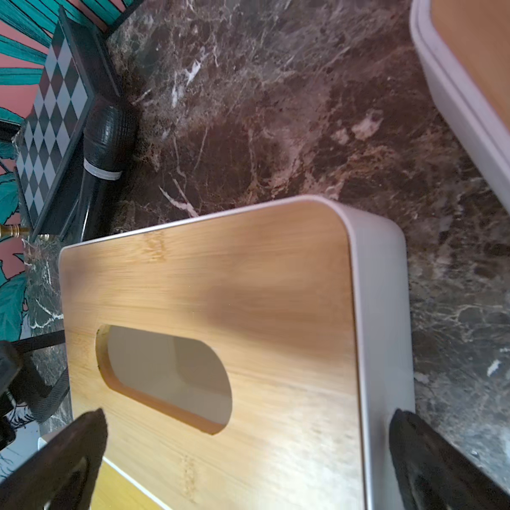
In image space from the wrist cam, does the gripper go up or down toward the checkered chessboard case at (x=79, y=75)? up
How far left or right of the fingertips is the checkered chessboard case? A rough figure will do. 168 millimeters to the left
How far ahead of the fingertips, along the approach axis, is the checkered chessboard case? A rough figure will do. 270 millimeters
